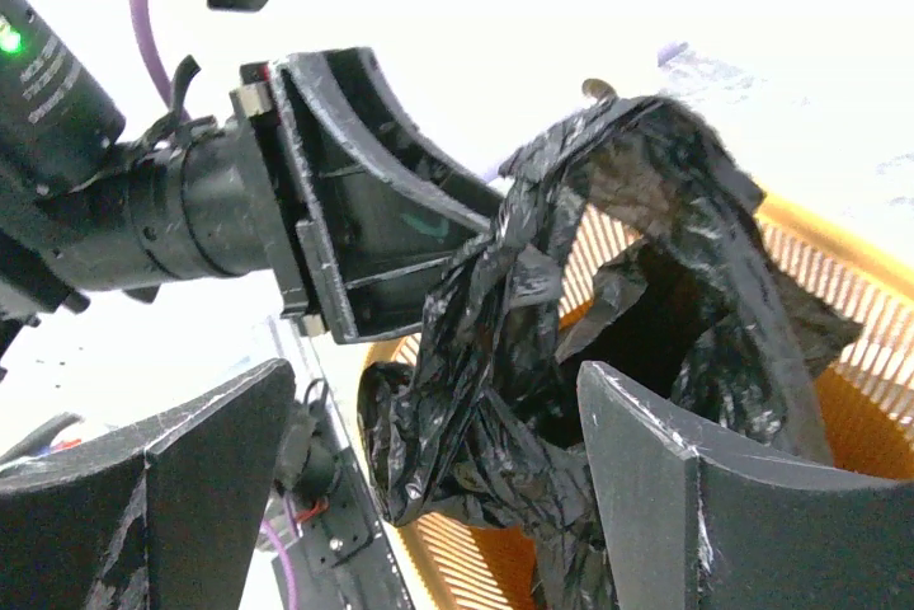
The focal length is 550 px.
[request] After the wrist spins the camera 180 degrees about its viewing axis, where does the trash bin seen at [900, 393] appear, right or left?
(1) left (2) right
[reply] (1)
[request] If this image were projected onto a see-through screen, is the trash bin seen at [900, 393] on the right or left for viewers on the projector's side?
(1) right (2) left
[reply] (1)
